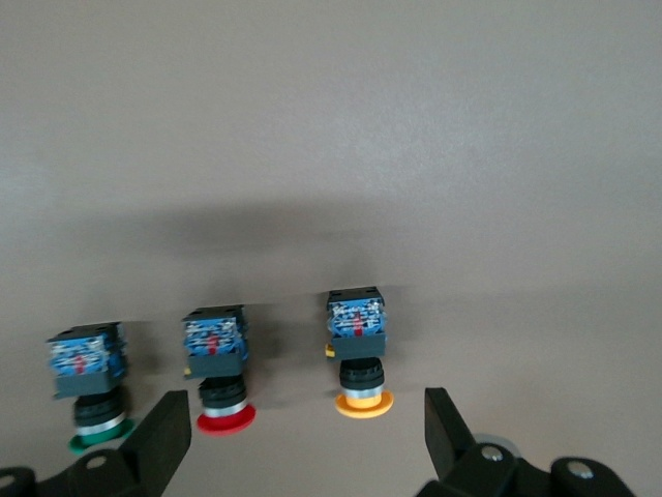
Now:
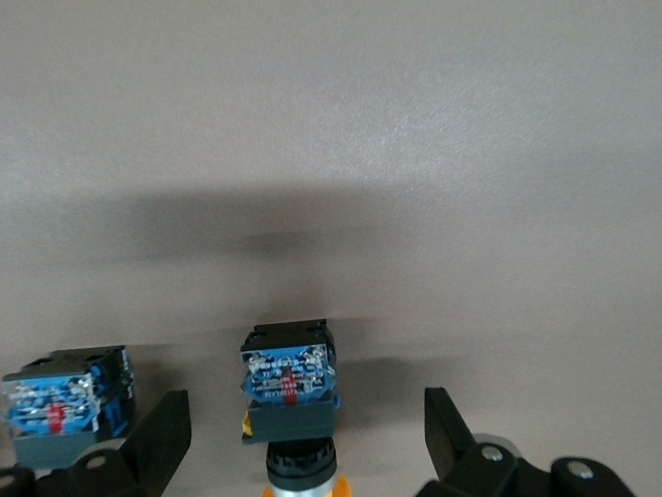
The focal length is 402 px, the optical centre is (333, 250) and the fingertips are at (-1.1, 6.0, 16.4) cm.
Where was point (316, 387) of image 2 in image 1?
[374, 324]
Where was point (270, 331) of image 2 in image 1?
[342, 293]
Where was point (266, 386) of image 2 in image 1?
[344, 324]
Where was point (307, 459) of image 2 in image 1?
[368, 370]
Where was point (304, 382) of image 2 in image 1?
[367, 321]
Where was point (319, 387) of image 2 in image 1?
[376, 324]
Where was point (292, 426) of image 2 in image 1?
[359, 349]
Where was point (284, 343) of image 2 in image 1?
[354, 297]
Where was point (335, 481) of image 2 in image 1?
[383, 389]
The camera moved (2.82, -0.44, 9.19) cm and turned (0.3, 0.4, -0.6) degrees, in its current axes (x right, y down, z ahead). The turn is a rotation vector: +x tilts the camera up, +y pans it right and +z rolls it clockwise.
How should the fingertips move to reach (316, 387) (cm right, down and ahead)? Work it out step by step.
In image 1: (374, 324)
Lens distortion: small
Corrected for the turn = (374, 324) rotated by (-0.3, -0.4, 0.6) degrees = (370, 327)
Shift in y = 327 − 387 = -60 px
Pixels from centre = 327 − 250 = 77 px
Depth = (focal length × move down − pixels from centre × move ahead) ÷ shift = (402 × (-0.44) − 77 × 9.19) ÷ (-60) = (-176.88 − 707.63) ÷ (-60) = -884.51 ÷ (-60) = 14.7 cm
Right of the camera = (x − centre x) × depth ÷ focal length = (316 − 333) × 14.7 ÷ 402 = -0.6 cm
Down from the camera = (y − centre y) × depth ÷ focal length = (387 − 250) × 14.7 ÷ 402 = 5.0 cm
Offset = (right, down, depth) − fingertips = (-0.6, 5.0, 14.7) − (-1.1, 6.0, 16.4) = (0.5, -1.0, -1.7) cm
Between the fingers? maybe
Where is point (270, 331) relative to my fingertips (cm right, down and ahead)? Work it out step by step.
In image 1: (342, 293)
Lens distortion: small
Corrected for the turn = (342, 293) rotated by (-0.3, -0.4, 0.6) degrees = (339, 295)
Shift in x = 339 − 270 = 69 px
Pixels from centre = 339 − 333 = 6 px
Depth = (focal length × move right − pixels from centre × move ahead) ÷ shift = (402 × 2.82 − 6 × 9.19) ÷ 69 = (1133.64 − 55.14) ÷ 69 = 1078.5 ÷ 69 = 15.6 cm
Right of the camera = (x − centre x) × depth ÷ focal length = (270 − 333) × 15.6 ÷ 402 = -2.4 cm
Down from the camera = (y − centre y) × depth ÷ focal length = (331 − 250) × 15.6 ÷ 402 = 3.1 cm
Offset = (right, down, depth) − fingertips = (-2.4, 3.1, 15.6) − (-1.1, 6.0, 16.4) = (-1.3, -2.9, -0.8) cm
Between the fingers? no
